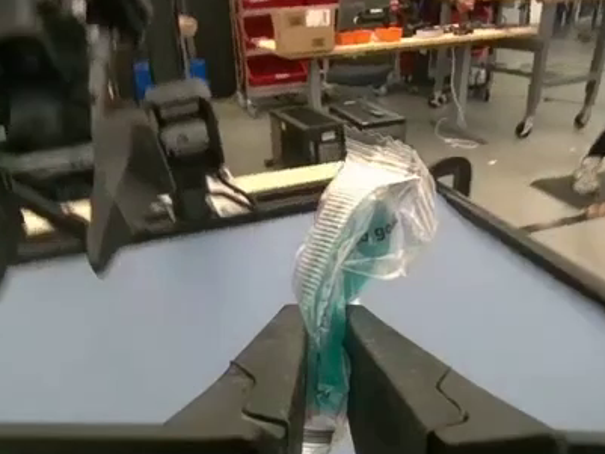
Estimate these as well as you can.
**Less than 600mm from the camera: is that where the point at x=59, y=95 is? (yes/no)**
Yes

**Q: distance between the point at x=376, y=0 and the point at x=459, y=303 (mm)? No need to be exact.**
3339

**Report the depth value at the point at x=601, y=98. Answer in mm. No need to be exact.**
3979

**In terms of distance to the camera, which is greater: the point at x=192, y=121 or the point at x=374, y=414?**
point at x=192, y=121

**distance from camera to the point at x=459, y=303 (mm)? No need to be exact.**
513

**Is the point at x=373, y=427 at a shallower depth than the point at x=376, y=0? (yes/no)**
Yes

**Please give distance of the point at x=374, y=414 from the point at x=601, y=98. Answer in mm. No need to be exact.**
4672

